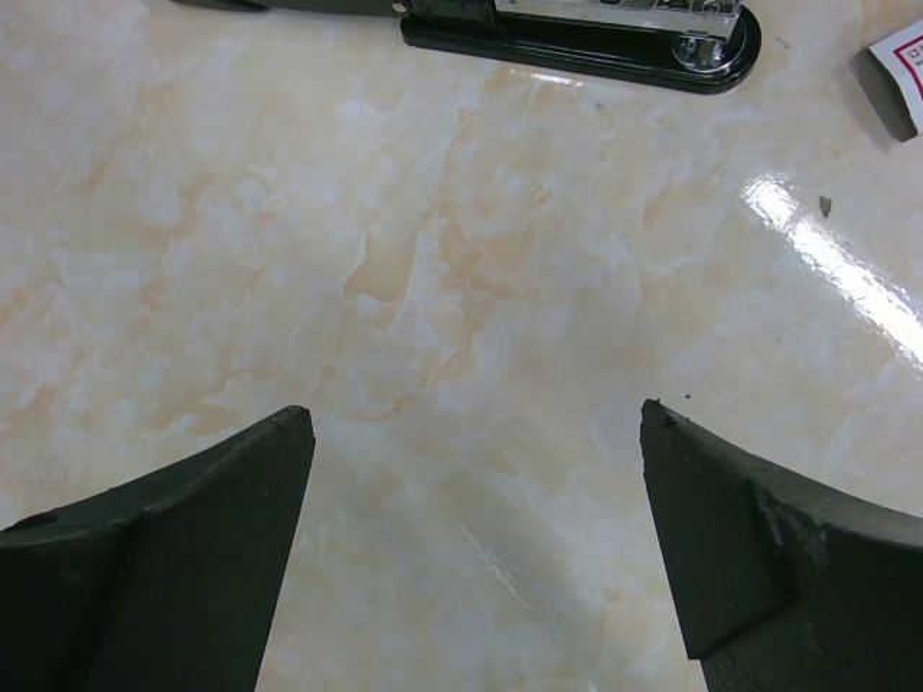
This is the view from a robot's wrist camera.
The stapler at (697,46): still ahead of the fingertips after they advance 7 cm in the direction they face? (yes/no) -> Yes
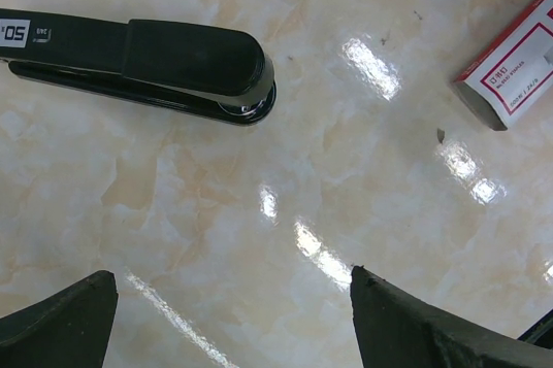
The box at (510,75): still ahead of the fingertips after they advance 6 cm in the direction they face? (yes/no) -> Yes
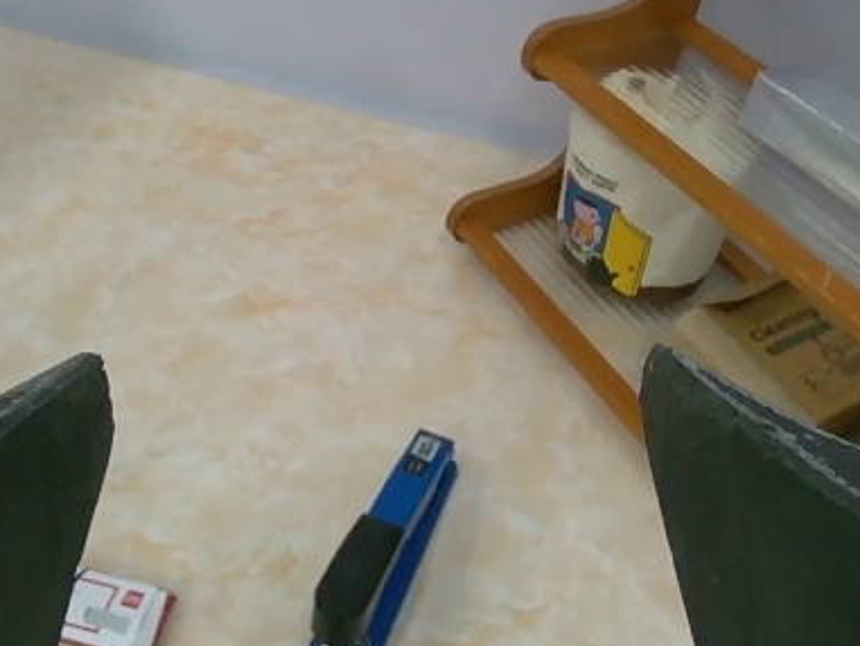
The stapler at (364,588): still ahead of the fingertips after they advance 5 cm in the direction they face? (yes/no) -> Yes
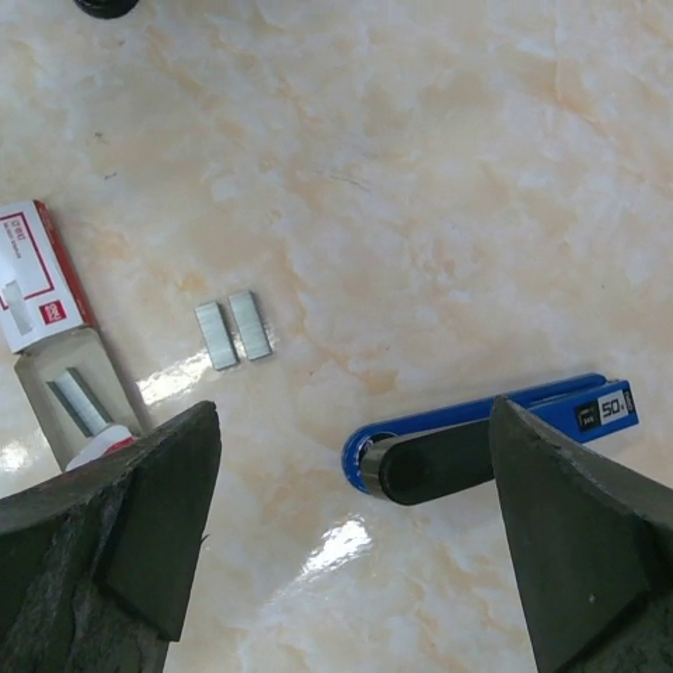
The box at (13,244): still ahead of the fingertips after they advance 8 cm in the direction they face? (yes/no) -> Yes
